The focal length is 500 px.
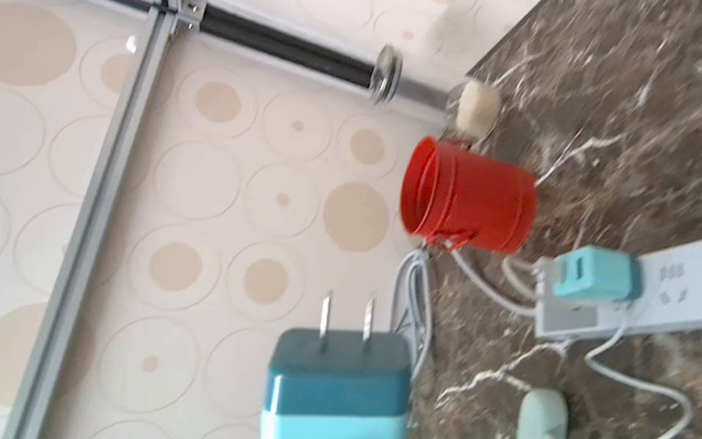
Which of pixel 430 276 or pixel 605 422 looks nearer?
pixel 605 422

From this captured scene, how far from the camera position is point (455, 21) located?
687 millimetres

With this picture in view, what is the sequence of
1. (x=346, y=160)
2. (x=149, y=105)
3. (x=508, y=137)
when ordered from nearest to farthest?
1. (x=508, y=137)
2. (x=149, y=105)
3. (x=346, y=160)

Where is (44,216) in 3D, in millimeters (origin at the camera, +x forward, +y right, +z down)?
(698, -349, -7)

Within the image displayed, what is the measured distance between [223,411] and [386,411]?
604 mm

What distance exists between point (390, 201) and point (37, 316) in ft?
1.49

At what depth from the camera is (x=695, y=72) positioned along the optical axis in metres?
0.31

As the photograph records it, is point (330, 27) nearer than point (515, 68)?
No

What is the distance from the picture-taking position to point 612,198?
374 millimetres

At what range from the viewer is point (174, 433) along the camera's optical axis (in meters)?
0.68

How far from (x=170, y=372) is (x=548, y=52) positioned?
1.909ft

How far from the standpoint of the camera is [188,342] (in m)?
0.71

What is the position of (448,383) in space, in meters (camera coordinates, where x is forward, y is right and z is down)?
(0.595, 0.121, 0.182)

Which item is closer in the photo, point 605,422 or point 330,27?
point 605,422

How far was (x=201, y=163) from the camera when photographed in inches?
29.68

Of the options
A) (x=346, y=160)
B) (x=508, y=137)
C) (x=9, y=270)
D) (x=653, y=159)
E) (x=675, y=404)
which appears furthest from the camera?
(x=346, y=160)

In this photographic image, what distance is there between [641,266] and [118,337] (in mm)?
612

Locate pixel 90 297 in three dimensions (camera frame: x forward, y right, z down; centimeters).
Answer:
(69.2, -29.6, 8.5)

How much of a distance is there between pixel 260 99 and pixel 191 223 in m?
0.20

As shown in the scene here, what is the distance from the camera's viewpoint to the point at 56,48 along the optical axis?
28.95 inches

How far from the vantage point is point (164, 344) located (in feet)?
2.30

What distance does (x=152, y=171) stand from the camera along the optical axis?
736 millimetres

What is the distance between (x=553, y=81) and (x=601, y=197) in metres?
0.16
